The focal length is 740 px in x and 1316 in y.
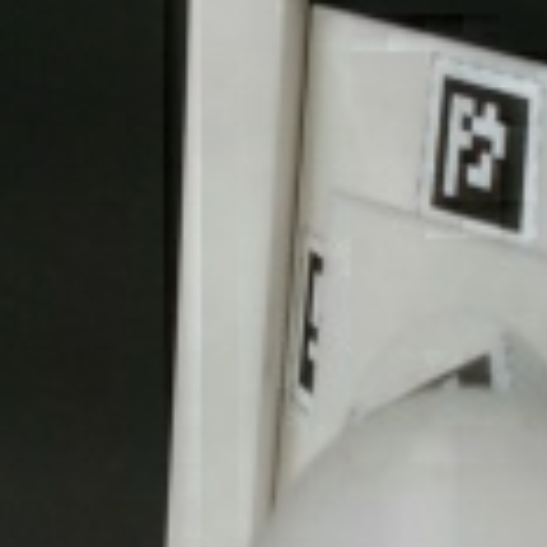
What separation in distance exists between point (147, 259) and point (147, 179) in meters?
0.01

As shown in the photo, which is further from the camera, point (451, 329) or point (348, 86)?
point (348, 86)

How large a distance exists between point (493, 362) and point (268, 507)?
0.07 m

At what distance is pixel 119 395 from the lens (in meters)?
0.21

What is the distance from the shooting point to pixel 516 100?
6.43 inches

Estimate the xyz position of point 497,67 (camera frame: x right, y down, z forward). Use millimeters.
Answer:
(51, -27, 166)

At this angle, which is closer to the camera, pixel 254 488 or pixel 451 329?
pixel 451 329

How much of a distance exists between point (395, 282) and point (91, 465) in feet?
0.39

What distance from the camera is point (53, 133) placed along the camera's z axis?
0.20 metres

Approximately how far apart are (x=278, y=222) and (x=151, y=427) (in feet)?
0.21

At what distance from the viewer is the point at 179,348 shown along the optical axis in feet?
0.56

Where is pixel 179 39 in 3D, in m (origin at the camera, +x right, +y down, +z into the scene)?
(-0.023, -0.033, 0.192)

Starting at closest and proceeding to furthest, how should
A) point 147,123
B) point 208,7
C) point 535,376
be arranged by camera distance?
point 535,376, point 208,7, point 147,123

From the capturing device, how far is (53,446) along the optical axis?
215 millimetres

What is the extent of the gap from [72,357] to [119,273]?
20mm

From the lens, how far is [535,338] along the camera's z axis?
12.0 cm

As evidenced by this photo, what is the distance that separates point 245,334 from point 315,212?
0.081 ft

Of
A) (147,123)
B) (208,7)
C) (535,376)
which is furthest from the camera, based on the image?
(147,123)

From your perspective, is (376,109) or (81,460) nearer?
(376,109)

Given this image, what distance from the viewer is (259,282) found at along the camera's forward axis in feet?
0.53

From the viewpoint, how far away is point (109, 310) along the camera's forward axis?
20.6cm

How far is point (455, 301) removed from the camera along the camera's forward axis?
0.401 feet

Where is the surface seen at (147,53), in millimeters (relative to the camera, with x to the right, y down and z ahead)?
(-32, -31, 195)
